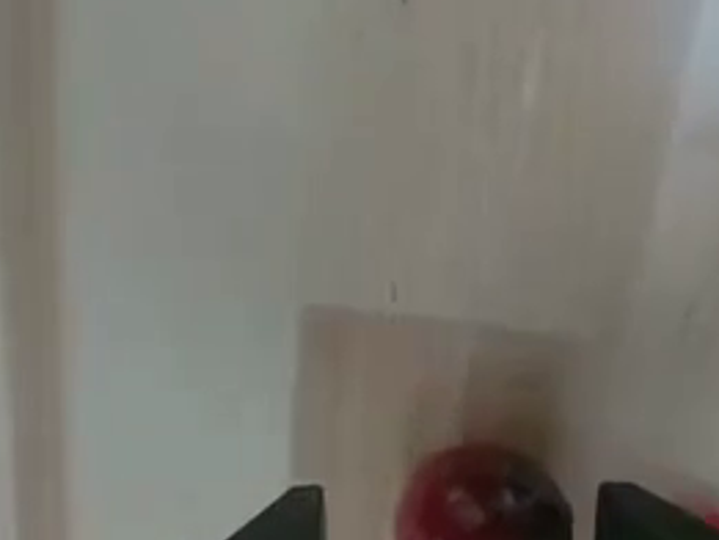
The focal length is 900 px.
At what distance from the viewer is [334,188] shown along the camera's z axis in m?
0.117

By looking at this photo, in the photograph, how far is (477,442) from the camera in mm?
125

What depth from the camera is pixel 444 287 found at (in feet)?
0.391

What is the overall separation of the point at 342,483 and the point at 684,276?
0.056 meters

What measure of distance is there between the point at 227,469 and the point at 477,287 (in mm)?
47

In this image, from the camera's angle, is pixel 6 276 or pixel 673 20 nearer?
pixel 673 20

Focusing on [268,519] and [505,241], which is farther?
[505,241]

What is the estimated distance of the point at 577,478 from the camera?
12.5cm

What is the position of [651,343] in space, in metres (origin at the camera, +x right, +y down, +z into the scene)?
(0.039, 0.010, 0.118)

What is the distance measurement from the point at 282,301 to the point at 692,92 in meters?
0.058

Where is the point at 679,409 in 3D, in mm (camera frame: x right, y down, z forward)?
(44, 19, 120)

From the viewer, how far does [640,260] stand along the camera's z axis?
0.376 ft

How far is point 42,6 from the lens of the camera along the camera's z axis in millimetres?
116

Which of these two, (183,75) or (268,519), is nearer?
(268,519)

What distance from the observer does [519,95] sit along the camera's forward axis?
0.364ft

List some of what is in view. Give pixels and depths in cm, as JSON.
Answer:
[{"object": "red cherry", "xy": [483, 527], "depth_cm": 11.1}]

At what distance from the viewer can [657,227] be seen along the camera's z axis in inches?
4.45
